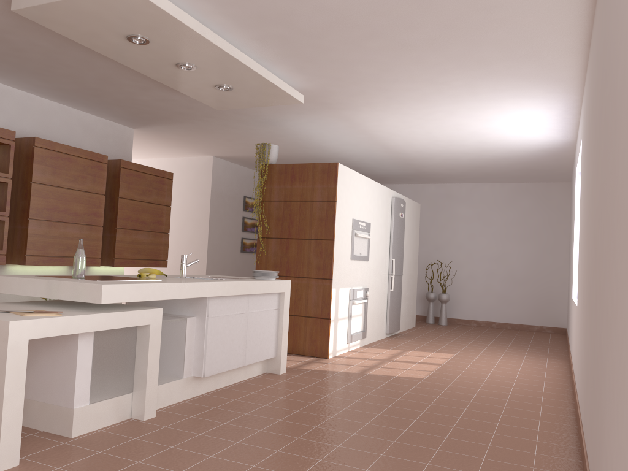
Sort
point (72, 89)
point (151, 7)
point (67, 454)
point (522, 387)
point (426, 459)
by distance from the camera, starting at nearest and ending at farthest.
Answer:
point (67, 454) → point (426, 459) → point (151, 7) → point (522, 387) → point (72, 89)

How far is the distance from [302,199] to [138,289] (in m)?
2.90

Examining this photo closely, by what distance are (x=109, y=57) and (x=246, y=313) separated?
2.12 metres

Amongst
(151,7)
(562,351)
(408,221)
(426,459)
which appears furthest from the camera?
(408,221)

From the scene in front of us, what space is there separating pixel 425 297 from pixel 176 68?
664 cm

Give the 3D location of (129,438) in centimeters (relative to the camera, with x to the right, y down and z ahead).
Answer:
(-96, 106, 284)

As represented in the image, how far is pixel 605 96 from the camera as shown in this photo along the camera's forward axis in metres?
2.17

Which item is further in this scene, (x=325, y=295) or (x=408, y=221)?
(x=408, y=221)

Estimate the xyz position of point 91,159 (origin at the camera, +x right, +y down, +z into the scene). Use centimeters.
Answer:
(-233, -79, 569)

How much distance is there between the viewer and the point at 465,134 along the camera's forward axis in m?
6.17

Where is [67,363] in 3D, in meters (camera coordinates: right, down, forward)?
(-1.29, 0.67, 2.84)

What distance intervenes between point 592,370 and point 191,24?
2.90 meters

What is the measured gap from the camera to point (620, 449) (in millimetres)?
1345

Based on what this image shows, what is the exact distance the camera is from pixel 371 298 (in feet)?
22.1

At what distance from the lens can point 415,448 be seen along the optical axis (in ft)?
9.55

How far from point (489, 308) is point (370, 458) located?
7.18 m

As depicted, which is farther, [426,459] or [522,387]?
[522,387]

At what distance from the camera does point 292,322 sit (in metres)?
5.67

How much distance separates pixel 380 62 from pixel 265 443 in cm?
281

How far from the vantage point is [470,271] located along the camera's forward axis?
954 cm

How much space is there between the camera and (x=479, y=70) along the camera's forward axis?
4.16 meters

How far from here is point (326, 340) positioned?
550cm

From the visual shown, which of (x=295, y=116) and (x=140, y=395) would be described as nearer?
(x=140, y=395)
